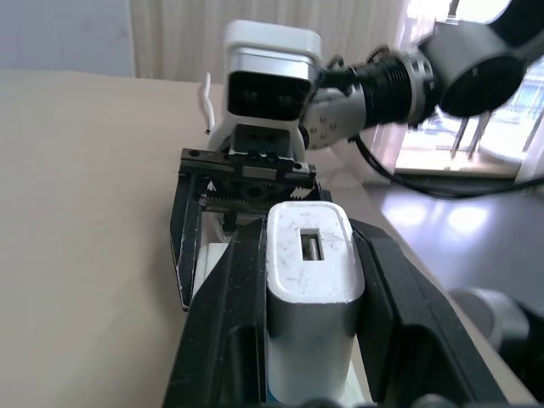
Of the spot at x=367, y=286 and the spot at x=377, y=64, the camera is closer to the spot at x=367, y=286.
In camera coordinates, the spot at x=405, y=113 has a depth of 0.279 metres.
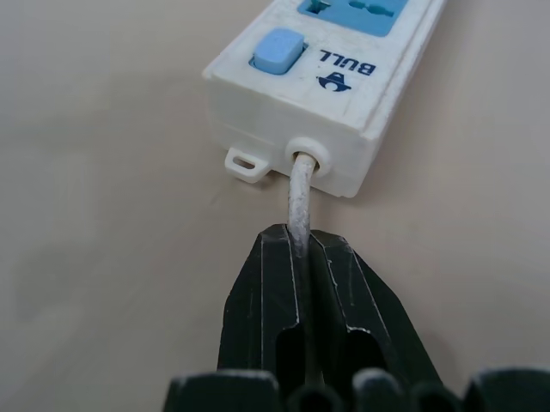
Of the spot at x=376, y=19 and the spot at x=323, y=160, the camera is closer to the spot at x=323, y=160.
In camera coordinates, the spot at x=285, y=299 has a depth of 0.064 metres.
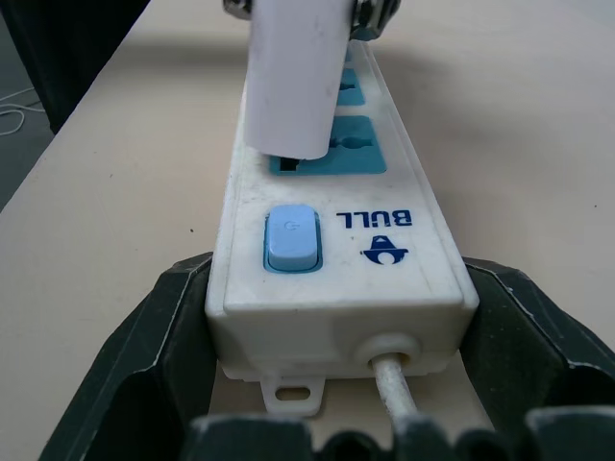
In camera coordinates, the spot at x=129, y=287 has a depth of 0.120 metres.
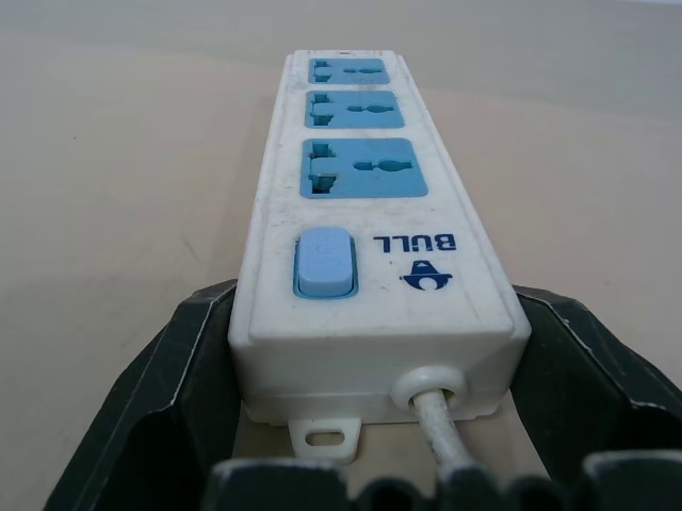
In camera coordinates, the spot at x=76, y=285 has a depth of 0.118 metres.
